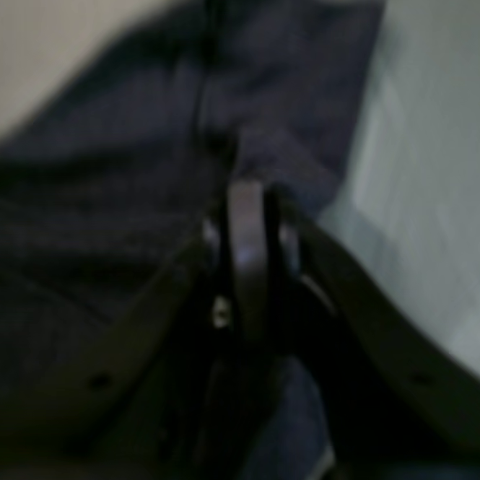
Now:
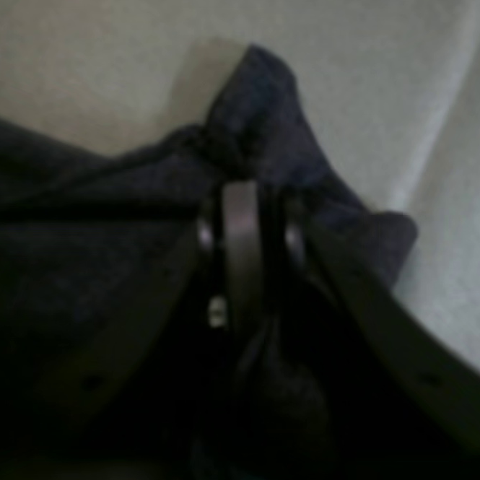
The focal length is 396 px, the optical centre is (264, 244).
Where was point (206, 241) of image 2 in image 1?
on the gripper
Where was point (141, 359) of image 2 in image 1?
on the gripper
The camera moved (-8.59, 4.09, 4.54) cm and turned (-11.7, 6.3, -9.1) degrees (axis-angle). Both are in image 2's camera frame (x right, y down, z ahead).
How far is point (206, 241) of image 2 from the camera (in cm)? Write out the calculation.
Match in image 1: it moves with the camera, so can't triangulate
Depth by eye: about 9.8 cm
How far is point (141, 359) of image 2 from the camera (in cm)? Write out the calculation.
Match in image 1: it moves with the camera, so can't triangulate
Depth by eye: about 6.3 cm
